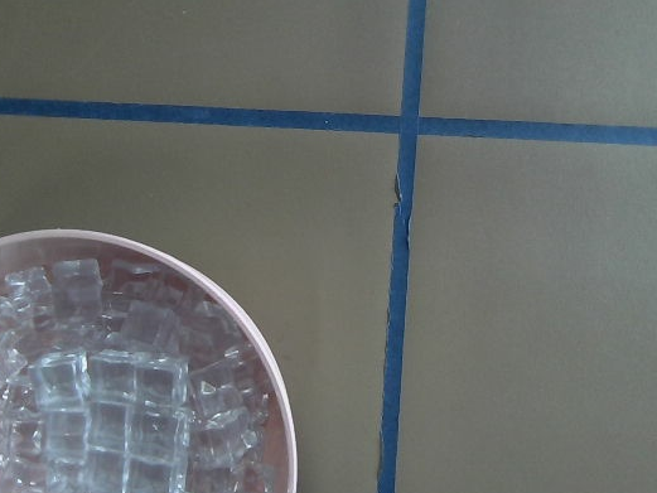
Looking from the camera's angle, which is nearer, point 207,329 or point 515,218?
point 207,329

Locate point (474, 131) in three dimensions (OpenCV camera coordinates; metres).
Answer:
(0.084, -0.066, 0.332)

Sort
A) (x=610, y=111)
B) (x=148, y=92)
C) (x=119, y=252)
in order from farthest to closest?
(x=148, y=92)
(x=610, y=111)
(x=119, y=252)

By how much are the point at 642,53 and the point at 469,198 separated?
0.410 ft

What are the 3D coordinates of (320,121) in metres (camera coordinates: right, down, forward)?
(-0.004, -0.073, 0.339)

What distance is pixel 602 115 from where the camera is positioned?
1.066 ft

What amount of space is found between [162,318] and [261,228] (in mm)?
80

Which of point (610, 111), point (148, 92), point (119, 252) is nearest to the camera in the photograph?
point (119, 252)

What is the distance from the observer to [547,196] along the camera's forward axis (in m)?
0.329

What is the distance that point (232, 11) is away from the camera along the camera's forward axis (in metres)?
0.342

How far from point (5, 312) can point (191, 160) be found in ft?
0.415

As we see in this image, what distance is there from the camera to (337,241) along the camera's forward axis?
34.1cm

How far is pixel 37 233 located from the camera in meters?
0.253

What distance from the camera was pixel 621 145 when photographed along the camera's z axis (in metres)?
0.324

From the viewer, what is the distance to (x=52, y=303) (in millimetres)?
299

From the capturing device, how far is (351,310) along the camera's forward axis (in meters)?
0.342

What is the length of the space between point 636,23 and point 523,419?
23.3 cm

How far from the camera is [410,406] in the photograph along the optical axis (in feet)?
1.117

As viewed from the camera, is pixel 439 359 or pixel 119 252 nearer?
pixel 119 252

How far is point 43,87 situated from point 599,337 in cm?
35.8

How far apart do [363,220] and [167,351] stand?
0.130 m

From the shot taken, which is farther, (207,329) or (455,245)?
(455,245)

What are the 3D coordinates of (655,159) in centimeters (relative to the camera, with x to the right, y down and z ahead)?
(18.4, -4.9, 32.3)
